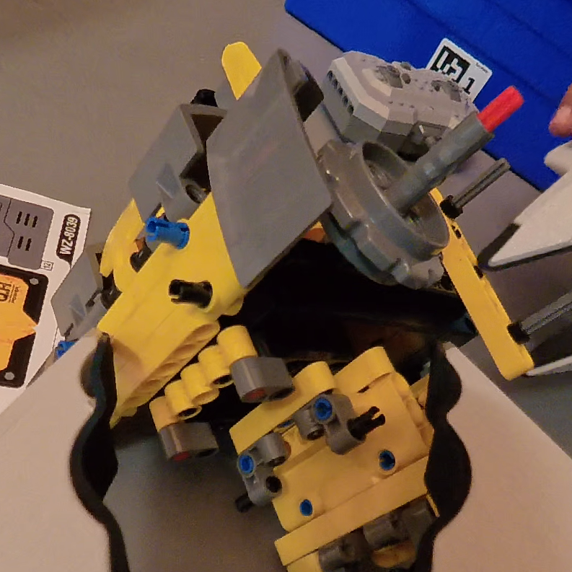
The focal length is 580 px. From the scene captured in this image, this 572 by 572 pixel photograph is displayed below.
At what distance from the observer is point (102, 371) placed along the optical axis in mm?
118

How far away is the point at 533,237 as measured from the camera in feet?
0.596

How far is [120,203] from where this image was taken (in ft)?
0.863

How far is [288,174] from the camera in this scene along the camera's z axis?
4.51 inches

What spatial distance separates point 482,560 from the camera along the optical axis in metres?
0.071

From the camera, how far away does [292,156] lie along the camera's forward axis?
0.375ft

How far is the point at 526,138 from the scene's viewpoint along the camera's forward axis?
1.430ft

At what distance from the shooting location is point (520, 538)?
7.4 centimetres

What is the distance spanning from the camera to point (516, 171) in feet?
1.475
